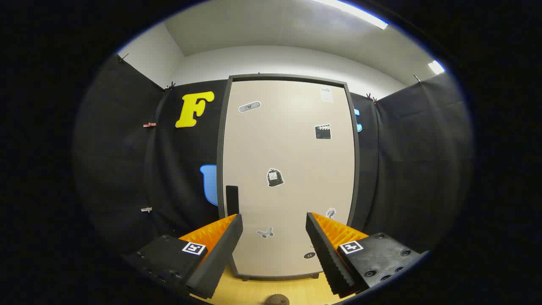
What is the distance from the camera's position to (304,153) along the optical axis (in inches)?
12.75

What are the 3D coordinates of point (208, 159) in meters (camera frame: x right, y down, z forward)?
(-0.369, 0.009, 0.719)

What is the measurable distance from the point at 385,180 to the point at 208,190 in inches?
44.81

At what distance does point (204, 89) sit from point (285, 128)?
785mm

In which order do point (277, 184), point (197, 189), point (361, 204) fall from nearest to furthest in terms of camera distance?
point (277, 184), point (197, 189), point (361, 204)

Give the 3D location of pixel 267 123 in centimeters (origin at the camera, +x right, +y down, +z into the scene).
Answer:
(-1.7, -9.6, 32.8)

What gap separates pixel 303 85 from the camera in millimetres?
337

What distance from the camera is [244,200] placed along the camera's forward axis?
1.027 ft

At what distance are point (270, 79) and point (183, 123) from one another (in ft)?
2.211

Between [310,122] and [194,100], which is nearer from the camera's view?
[310,122]

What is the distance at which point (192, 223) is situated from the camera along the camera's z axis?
2.165 ft

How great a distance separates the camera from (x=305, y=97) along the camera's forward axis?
0.334 m

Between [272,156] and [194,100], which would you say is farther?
[194,100]

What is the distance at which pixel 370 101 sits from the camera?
83.6 cm

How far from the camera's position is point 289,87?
336 mm

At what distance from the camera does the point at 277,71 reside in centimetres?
81.6

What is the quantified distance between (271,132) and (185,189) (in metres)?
0.690

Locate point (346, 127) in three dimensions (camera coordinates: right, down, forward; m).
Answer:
(0.194, -0.094, 0.330)

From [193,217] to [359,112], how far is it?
1.395 metres

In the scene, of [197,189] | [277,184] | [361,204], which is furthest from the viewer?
[361,204]

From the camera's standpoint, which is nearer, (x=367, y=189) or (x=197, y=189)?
(x=197, y=189)

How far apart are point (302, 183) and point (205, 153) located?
616mm

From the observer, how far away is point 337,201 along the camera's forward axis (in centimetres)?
31.7
